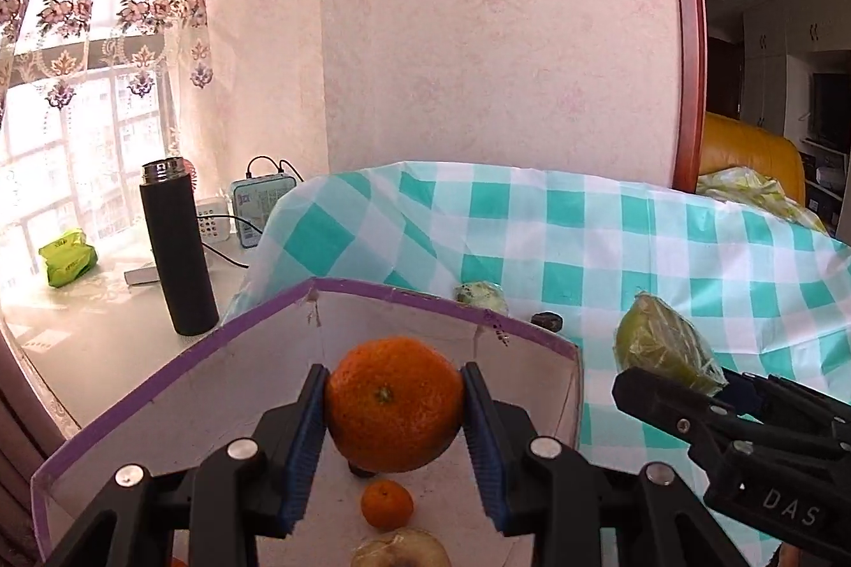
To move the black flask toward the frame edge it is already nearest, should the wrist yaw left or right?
right

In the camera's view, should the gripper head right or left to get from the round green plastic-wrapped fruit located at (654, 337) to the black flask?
left

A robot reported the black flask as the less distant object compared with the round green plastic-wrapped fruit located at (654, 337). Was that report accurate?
no

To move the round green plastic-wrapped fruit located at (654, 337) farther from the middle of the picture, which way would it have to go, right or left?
right

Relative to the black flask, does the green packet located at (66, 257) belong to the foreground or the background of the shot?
the background

